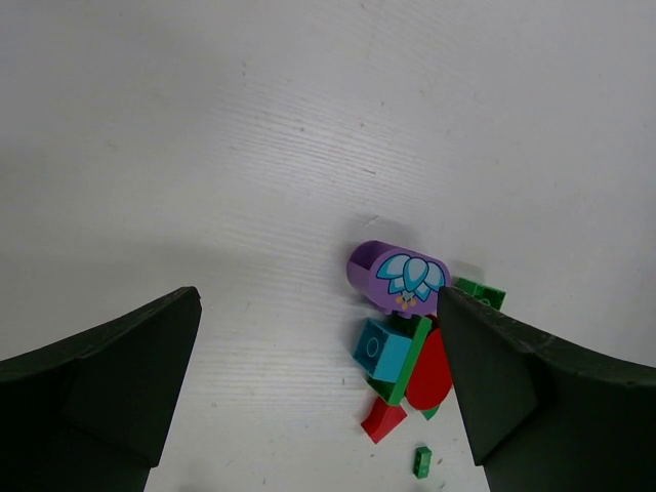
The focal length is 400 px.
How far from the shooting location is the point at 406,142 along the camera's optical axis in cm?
26.9

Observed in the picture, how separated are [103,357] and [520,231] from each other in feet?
1.029

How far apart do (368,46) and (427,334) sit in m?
0.189

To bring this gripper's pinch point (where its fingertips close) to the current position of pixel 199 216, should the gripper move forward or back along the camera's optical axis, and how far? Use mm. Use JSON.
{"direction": "forward", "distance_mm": 79}

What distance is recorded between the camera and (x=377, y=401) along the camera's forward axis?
11.80 inches

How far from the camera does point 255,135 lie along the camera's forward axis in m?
0.231

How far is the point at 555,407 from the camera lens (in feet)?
0.238

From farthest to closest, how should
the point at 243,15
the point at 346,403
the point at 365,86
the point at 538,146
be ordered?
the point at 538,146 > the point at 346,403 > the point at 365,86 > the point at 243,15

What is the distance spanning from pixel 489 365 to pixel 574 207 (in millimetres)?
301

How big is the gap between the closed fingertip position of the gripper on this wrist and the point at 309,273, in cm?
11.2

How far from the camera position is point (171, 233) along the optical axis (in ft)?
0.737

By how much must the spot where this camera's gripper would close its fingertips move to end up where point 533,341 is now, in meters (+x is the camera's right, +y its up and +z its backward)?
(0.051, -0.004, 0.060)

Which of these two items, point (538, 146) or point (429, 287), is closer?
point (429, 287)

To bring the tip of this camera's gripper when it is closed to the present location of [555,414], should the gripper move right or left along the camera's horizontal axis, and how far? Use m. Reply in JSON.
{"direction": "right", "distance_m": 0.047}

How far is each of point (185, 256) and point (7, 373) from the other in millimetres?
161

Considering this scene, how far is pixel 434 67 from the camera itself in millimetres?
266

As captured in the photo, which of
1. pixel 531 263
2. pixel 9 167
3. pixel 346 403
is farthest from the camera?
pixel 531 263

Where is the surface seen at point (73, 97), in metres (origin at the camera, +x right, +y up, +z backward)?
(-0.127, 0.076, -0.195)

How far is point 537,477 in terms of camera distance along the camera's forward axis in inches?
3.19

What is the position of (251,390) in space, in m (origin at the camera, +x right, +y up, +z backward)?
(-0.052, -0.090, -0.262)

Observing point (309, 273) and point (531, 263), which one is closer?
point (309, 273)

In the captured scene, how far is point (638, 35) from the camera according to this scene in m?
0.331

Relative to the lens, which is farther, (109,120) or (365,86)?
(365,86)

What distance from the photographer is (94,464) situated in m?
0.086

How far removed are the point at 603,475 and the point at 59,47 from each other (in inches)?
9.94

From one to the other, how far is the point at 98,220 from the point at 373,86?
17.9cm

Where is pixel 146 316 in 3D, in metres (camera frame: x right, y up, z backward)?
(-0.052, -0.018, -0.112)
